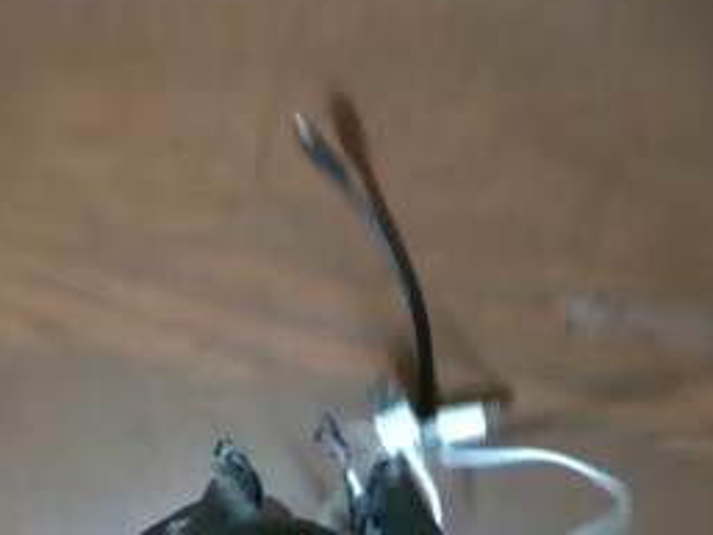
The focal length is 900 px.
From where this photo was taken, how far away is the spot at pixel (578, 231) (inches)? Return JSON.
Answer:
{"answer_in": 14.2}
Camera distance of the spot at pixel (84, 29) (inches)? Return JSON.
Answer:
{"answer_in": 16.0}
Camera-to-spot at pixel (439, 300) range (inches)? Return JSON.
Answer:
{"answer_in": 14.4}
